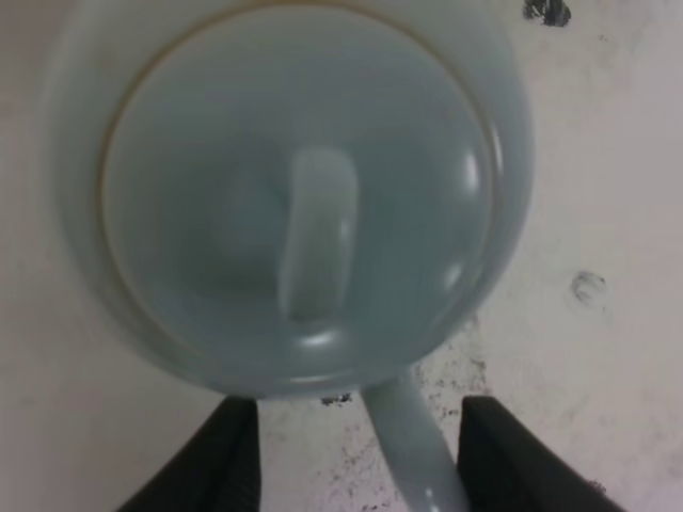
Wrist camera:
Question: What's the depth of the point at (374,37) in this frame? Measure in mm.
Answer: 132 mm

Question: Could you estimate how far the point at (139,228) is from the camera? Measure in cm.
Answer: 13.8 cm

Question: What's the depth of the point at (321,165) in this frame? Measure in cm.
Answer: 13.6 cm

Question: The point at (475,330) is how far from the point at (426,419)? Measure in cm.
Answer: 3.0 cm

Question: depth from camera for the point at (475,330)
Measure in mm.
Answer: 177 mm

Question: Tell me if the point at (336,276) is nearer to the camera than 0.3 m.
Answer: yes

